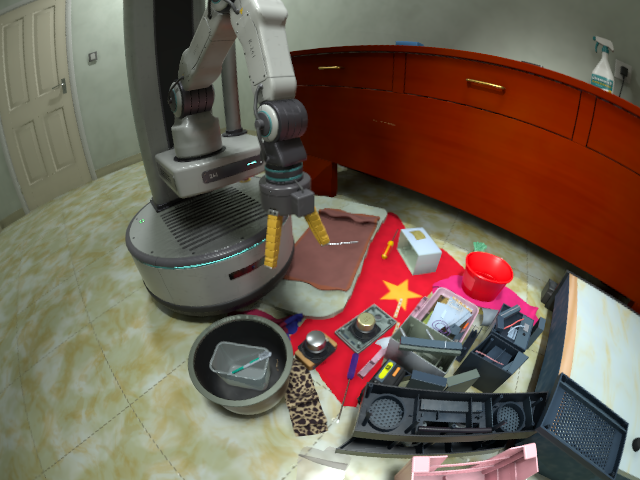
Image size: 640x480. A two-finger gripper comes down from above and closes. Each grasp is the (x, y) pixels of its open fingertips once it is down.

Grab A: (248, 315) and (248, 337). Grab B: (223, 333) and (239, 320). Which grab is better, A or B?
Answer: A

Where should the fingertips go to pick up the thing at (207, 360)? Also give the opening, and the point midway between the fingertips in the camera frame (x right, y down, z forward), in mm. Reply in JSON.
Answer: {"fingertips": [[266, 352], [292, 340]], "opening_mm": 66, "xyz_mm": [-92, 240, 568]}

